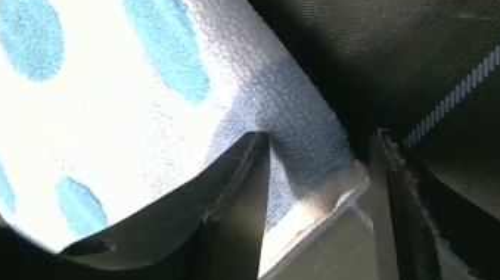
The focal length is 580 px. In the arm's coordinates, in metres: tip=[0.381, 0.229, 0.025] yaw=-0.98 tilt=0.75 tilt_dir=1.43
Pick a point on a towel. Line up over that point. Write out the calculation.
Towel: at (75, 43)
Spot straight below the gripper: (317, 145)
Gap right in the picture ≈ -0.111 m
Gap up in the picture ≈ 0.003 m
Picture right, in the arm's axes = (cos(yaw), sin(yaw)) = (cos(-0.98), sin(-0.98)) = (0.557, -0.830)
Picture up, in the arm's axes = (-sin(yaw), cos(yaw)) = (0.830, 0.557)
Move = gap right × picture right + gap up × picture up = -0.111 × (0.557, -0.830) + 0.003 × (0.830, 0.557) = (-0.059, 0.094) m
Goal = tip + move = (0.381, 0.229) + (-0.059, 0.094) = (0.322, 0.323) m
Length of the move = √((-0.059)² + 0.094²) = 0.111 m
Lined up already (within 0.02 m)? 0.111 ≥ 0.02, so no
